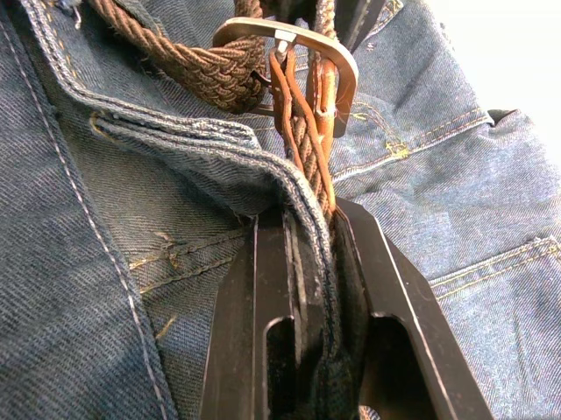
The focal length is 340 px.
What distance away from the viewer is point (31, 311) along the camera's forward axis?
0.08m

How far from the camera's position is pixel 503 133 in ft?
0.72

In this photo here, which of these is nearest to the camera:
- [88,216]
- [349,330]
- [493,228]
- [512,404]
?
[349,330]

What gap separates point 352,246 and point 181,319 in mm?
53

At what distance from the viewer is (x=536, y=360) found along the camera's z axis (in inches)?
6.75

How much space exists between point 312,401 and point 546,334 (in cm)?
17.9

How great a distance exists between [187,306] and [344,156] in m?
0.10

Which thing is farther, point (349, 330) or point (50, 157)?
point (50, 157)

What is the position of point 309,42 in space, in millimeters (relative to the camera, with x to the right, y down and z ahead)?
(7, -42, 87)

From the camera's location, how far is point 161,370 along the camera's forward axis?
3.26 inches

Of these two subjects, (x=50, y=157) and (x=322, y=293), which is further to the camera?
(x=50, y=157)

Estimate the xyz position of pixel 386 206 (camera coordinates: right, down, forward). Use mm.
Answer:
(50, 0, 163)

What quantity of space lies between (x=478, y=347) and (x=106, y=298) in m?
0.16

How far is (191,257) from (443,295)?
12.3 centimetres

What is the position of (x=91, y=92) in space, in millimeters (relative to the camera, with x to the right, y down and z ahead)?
(-48, -29, 86)

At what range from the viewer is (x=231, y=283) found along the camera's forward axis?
0.209 ft

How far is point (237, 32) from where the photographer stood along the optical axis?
3.65 inches

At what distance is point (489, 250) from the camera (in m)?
0.19

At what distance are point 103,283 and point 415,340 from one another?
0.07 meters

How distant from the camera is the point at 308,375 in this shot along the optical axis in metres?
0.06

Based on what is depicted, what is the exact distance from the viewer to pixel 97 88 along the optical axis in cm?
9.4

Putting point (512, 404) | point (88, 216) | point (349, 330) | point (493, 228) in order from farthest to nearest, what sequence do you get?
point (493, 228), point (512, 404), point (88, 216), point (349, 330)

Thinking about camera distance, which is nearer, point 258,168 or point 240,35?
point 258,168
